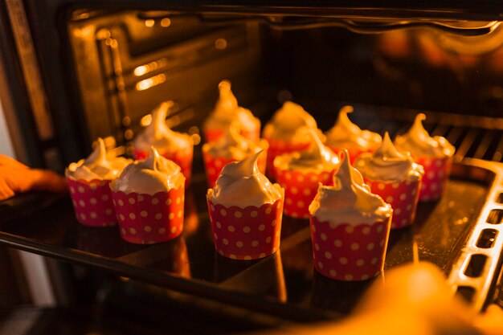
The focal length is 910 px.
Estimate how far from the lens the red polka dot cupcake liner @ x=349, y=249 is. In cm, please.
About 65.5 centimetres.
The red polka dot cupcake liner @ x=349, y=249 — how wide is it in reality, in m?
About 0.053 metres.
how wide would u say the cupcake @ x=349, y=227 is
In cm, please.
About 5.7 centimetres.
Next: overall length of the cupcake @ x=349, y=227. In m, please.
About 0.094 metres.
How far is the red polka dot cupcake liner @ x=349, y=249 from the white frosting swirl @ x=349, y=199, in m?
About 0.036 metres.
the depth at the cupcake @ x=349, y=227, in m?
About 0.646 metres.
